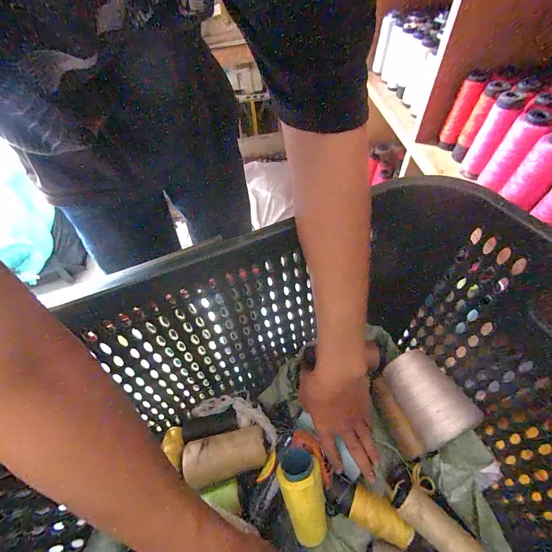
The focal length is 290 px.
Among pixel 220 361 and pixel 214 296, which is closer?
pixel 214 296

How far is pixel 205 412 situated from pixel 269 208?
0.794 m

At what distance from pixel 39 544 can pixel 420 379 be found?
1.472 feet

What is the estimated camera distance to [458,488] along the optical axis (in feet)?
1.247

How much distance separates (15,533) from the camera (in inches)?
10.50

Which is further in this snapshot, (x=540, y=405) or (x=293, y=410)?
(x=293, y=410)

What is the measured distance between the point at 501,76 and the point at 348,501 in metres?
0.607

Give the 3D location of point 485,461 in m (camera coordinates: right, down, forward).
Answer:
(0.252, 0.223, 0.348)

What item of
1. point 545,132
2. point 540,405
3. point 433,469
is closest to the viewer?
point 540,405

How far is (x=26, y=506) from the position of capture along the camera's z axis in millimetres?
281

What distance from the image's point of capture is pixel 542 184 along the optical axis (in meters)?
0.356

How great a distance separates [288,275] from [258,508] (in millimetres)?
311

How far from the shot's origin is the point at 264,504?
0.386 metres

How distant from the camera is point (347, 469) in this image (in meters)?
0.379

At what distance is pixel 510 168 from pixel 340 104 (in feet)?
1.014

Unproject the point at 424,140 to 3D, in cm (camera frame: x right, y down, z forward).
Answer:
(26.4, -24.3, 51.7)

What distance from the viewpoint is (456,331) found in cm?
36.4

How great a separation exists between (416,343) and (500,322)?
128 mm

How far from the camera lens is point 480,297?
0.322 m

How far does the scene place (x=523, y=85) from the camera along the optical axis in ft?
1.279

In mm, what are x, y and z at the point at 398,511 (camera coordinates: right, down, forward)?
(148, 286, 351)

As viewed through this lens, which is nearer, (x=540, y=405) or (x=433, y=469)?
(x=540, y=405)

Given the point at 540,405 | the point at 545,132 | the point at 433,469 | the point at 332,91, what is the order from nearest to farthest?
the point at 332,91, the point at 540,405, the point at 545,132, the point at 433,469
